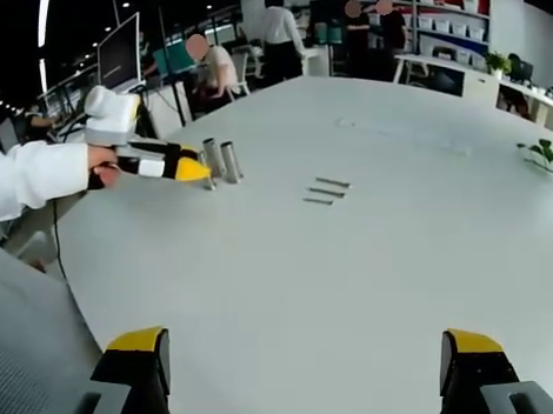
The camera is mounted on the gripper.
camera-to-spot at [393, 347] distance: 0.16 metres
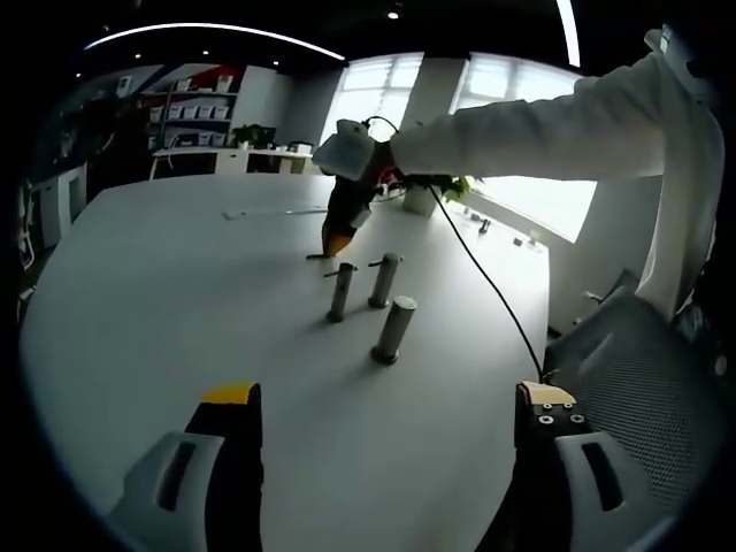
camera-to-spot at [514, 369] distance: 0.26 metres
